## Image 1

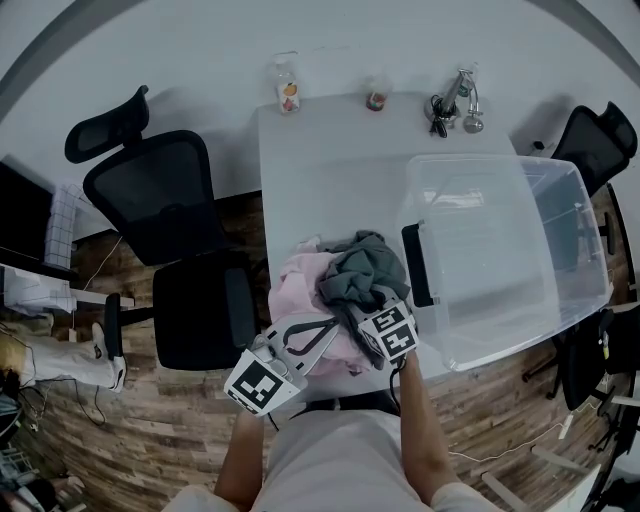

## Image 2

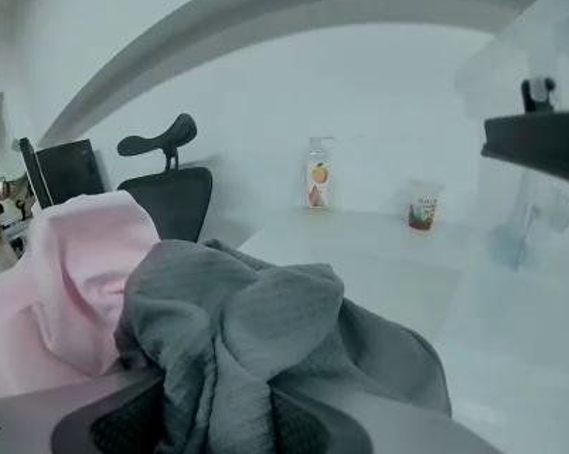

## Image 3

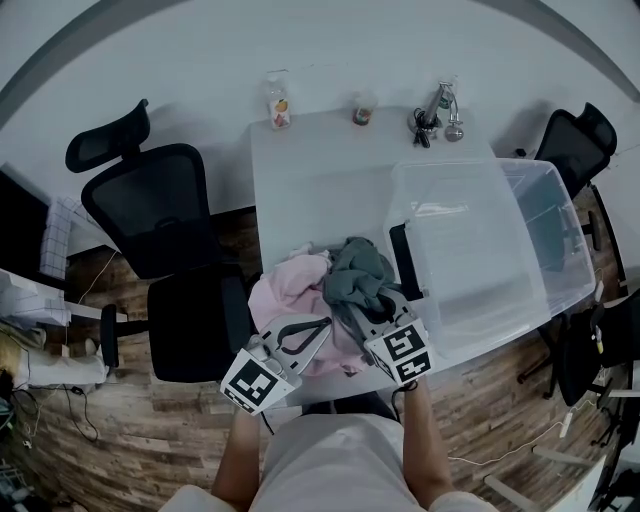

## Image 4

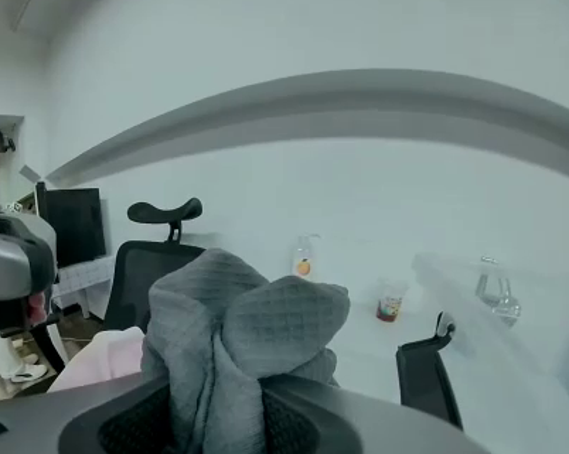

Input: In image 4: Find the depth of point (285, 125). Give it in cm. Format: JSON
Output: {"value_cm": 80.4}
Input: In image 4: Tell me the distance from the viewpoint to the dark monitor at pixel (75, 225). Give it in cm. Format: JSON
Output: {"value_cm": 90.4}
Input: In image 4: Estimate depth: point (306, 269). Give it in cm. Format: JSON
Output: {"value_cm": 75.3}
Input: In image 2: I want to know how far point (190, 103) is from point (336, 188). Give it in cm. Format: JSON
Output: {"value_cm": 65.5}
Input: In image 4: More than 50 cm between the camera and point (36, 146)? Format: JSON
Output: {"value": true}
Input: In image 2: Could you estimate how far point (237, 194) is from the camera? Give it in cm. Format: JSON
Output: {"value_cm": 86.8}
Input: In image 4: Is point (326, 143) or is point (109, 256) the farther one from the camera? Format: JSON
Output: {"value": "point (109, 256)"}
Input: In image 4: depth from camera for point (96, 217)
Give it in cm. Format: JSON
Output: {"value_cm": 104.8}
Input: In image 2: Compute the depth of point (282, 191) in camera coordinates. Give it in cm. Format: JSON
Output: {"value_cm": 80.7}
